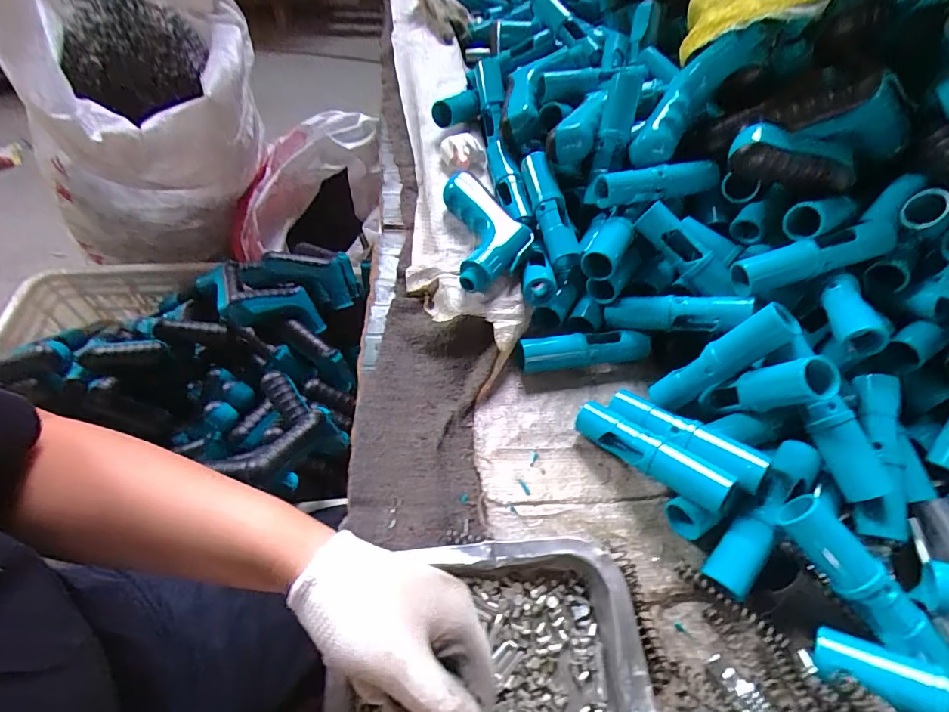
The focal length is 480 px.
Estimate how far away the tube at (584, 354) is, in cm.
43.1
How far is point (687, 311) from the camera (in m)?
0.404
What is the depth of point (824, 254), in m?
0.369
